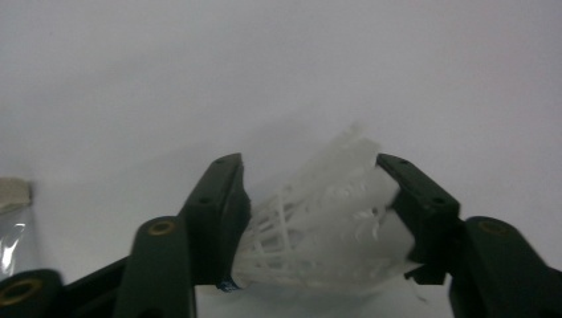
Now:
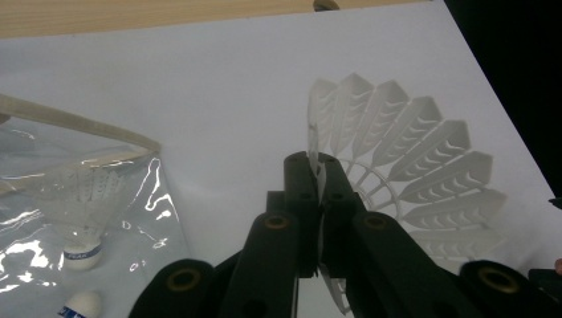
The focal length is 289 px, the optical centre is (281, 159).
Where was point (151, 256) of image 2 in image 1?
out of view
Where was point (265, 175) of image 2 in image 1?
hidden
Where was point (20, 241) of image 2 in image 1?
out of view
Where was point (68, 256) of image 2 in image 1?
out of view
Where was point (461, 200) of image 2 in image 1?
moved
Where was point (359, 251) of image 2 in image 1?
on the gripper
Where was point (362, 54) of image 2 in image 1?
out of view
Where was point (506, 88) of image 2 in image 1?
out of view
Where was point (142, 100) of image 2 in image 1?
[7, 86]
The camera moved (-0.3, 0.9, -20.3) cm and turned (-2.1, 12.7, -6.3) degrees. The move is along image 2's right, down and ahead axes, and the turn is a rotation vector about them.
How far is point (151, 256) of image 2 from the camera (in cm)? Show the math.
Match in image 1: out of view, so can't triangulate
Depth ≈ 26.8 cm
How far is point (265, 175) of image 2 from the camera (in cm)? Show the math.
Match in image 1: hidden, so can't triangulate
Depth ≈ 32.9 cm
